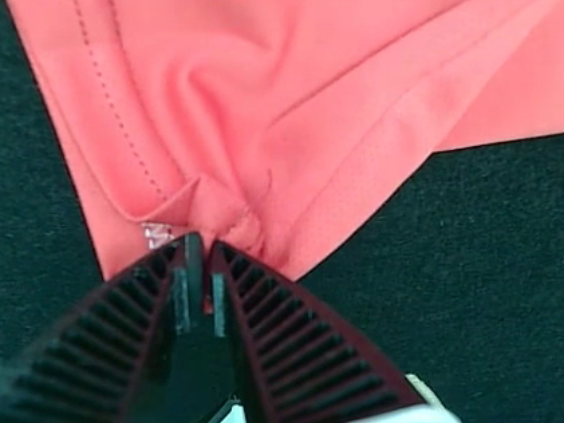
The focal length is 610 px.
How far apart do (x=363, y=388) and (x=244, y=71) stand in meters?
0.07

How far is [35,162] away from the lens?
0.15 metres

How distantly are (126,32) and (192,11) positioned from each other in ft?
0.05

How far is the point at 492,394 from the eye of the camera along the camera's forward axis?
24.2 centimetres

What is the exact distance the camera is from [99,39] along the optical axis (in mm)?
125

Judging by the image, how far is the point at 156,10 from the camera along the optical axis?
0.12 metres

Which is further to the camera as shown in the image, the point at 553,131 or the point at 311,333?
the point at 553,131

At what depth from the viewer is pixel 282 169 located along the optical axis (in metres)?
0.14

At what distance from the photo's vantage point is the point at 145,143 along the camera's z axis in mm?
137

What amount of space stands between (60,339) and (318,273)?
0.10 m

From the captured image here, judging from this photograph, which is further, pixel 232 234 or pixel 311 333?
pixel 232 234

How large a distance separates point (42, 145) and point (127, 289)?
56 millimetres

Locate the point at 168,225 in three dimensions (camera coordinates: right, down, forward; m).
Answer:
(-0.028, 0.003, 0.148)

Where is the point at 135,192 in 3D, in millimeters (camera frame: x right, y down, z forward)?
(-34, -5, 143)

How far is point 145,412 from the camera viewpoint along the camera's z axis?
0.327 ft

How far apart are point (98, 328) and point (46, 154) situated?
0.07 m

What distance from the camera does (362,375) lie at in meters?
0.09

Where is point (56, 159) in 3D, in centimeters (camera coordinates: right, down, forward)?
(-5.7, -1.3, 15.3)

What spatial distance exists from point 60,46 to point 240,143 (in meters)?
0.04

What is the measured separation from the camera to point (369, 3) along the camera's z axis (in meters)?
0.13
